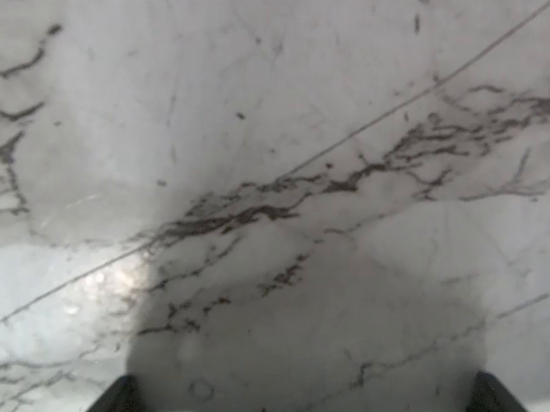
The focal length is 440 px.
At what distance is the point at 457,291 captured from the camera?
0.252 ft

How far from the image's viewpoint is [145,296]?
0.082 meters

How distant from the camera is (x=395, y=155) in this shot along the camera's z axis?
0.069 meters

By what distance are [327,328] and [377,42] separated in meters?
0.047

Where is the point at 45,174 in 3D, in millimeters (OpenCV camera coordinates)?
(-37, -5, 75)

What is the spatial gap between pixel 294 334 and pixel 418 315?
0.023 m

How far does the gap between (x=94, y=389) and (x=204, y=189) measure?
4.5 centimetres

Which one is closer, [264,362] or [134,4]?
[134,4]

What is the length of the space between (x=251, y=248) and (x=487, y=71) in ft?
0.153

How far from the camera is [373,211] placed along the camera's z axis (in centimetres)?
7.3

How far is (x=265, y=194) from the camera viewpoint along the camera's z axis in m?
0.073

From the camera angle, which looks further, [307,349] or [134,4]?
[307,349]

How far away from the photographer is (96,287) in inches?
3.22

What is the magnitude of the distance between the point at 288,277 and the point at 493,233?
1.41 inches

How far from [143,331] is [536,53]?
7.9 cm

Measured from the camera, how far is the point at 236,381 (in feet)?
0.286

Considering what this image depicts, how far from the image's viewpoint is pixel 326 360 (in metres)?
0.084

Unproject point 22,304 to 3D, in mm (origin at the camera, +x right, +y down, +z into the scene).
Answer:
(-45, 16, 85)

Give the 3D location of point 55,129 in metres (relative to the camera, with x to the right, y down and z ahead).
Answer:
(-0.034, -0.012, 0.072)

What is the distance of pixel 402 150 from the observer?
68 millimetres
